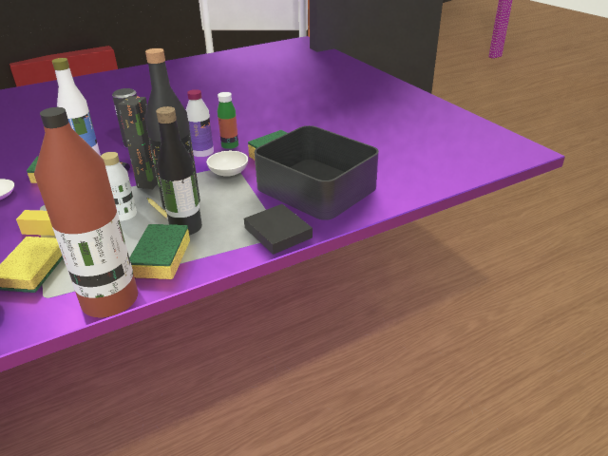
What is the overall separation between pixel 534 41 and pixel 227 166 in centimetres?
372.1

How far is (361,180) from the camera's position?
3.415ft

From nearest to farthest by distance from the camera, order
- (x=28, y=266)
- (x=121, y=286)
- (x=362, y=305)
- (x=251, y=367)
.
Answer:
(x=121, y=286)
(x=28, y=266)
(x=251, y=367)
(x=362, y=305)

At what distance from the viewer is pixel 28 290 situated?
0.852m

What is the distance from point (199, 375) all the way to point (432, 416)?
644 mm

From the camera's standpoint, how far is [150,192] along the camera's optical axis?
3.630 ft

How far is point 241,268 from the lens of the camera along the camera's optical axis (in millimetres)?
897

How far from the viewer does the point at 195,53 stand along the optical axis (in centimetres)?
362.8

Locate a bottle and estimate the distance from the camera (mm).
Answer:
(199, 124), 1192 mm

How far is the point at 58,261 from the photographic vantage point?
35.91 inches

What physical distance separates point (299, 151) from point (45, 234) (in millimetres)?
541

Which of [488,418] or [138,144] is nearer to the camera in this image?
[138,144]

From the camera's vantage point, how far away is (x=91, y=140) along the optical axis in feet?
3.909

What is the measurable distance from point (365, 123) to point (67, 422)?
3.586 feet

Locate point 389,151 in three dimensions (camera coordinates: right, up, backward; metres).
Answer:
(0.200, 0.178, -1.240)

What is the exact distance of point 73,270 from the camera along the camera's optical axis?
0.758 meters

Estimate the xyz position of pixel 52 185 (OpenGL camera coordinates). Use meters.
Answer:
(-0.318, 0.054, -0.674)

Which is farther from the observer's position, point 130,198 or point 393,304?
point 393,304
